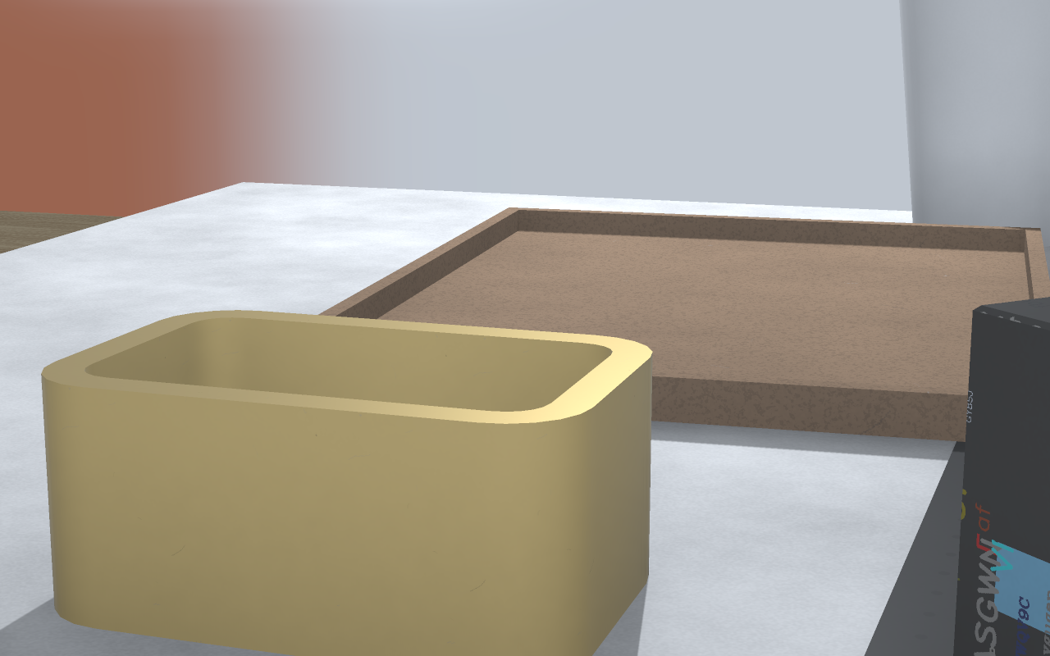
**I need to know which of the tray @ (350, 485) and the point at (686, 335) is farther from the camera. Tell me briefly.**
The point at (686, 335), by depth.

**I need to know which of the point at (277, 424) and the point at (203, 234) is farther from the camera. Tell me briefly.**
The point at (203, 234), by depth.

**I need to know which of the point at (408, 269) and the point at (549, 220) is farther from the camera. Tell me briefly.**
The point at (549, 220), by depth.

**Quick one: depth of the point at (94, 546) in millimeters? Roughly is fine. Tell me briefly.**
Depth: 300 mm.

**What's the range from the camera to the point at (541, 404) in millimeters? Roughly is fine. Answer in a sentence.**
The point at (541, 404) sits about 332 mm away.

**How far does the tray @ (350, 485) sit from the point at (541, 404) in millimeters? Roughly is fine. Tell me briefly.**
About 59 mm, straight-line.

